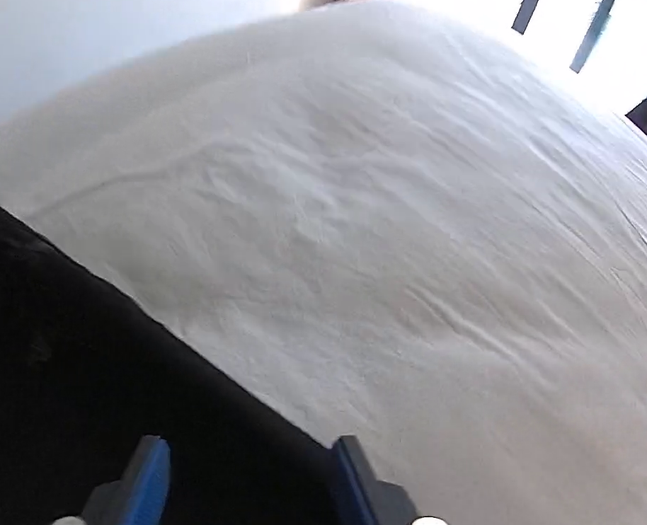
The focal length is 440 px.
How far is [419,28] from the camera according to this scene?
0.71 meters

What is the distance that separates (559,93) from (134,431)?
0.98 m

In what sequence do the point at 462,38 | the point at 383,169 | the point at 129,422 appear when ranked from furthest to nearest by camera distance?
the point at 462,38, the point at 383,169, the point at 129,422

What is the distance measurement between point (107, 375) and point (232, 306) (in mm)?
92

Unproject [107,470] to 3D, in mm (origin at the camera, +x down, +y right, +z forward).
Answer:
(90, -93, 158)

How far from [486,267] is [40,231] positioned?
333 mm

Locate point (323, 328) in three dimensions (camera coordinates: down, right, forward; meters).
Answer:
(0.039, 0.000, 0.259)

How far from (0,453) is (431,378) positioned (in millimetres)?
245

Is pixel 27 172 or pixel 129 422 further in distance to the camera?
pixel 27 172

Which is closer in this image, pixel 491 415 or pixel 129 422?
pixel 129 422

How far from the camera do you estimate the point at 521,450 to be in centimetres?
24.9

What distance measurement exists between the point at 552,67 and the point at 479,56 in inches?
16.08

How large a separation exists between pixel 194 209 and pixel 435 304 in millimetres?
179

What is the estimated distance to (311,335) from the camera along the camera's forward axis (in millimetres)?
253

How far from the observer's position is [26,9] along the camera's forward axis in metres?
0.74

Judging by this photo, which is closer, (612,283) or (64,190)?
(64,190)

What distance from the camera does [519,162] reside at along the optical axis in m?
0.49

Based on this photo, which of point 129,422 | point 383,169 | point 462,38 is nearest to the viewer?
point 129,422

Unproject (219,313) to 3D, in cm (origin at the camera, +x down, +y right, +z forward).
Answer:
(2.9, -5.9, 24.3)

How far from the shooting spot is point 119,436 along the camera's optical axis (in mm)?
166

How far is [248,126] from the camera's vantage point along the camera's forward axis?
364 millimetres

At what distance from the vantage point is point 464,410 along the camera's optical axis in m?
0.25

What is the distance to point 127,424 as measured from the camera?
0.17 meters
